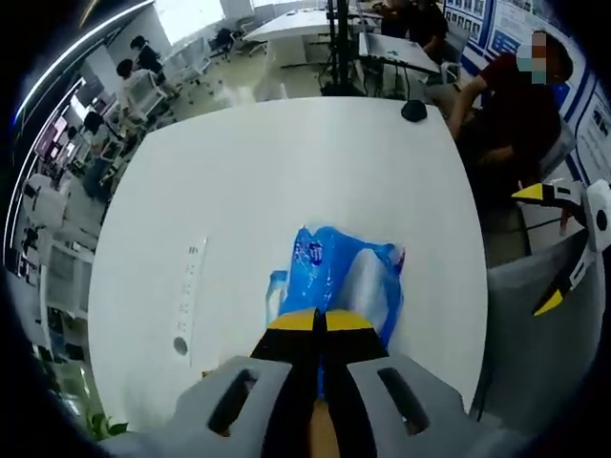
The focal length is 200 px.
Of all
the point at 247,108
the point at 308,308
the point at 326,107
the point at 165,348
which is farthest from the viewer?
the point at 247,108

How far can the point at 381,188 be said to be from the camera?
14.75 inches

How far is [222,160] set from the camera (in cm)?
45.5

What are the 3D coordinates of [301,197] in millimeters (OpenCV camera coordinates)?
(-26, -48, 386)

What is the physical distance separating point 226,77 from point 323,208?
10.635 feet

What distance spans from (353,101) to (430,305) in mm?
534

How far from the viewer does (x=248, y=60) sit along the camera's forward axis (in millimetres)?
2521

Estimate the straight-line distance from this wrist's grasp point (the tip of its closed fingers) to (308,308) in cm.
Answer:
1.3

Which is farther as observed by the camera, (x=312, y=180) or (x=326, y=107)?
(x=326, y=107)

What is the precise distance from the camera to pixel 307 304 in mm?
116

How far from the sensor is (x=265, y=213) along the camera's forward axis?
38.1 cm

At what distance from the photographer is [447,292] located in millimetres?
282

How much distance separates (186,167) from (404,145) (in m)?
0.569

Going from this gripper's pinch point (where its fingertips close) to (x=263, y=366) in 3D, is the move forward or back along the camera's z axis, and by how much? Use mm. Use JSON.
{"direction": "back", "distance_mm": 73}

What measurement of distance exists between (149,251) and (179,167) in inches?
9.93

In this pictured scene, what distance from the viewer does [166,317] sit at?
311 millimetres

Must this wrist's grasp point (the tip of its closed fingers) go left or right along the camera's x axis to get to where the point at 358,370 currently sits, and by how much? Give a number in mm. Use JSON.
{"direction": "right", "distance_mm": 16}

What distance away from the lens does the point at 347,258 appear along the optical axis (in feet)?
0.425

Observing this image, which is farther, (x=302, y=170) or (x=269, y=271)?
(x=302, y=170)

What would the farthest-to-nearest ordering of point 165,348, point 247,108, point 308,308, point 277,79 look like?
point 277,79 > point 247,108 > point 165,348 > point 308,308

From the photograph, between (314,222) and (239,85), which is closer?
(314,222)

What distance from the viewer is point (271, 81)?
6.670 ft

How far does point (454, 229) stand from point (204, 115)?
807 millimetres

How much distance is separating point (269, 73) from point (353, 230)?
277.6cm

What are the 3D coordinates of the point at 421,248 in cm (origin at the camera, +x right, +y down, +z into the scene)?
(18.8, 4.7, 32.0)

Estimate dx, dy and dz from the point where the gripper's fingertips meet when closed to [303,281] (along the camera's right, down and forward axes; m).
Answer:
(-0.005, -0.012, 0.000)

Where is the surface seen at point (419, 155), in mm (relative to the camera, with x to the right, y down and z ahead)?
(238, -152, 398)
